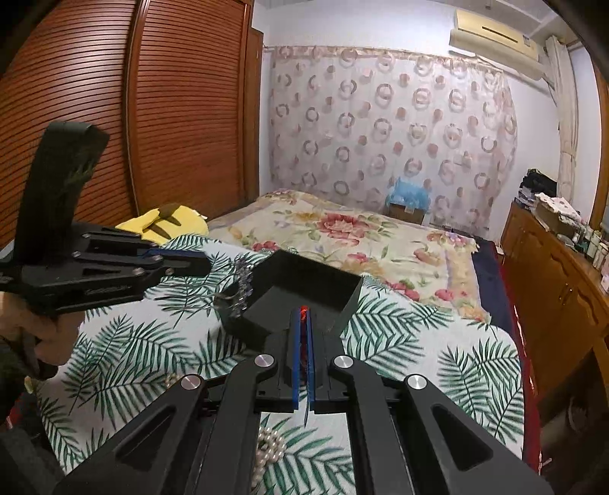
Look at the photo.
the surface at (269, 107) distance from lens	196.6 centimeters
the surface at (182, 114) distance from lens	81.0 centimeters
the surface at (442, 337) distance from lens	26.2 centimeters
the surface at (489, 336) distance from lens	25.1 centimeters
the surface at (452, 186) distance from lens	163.4 centimeters
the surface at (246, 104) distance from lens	114.2 centimeters
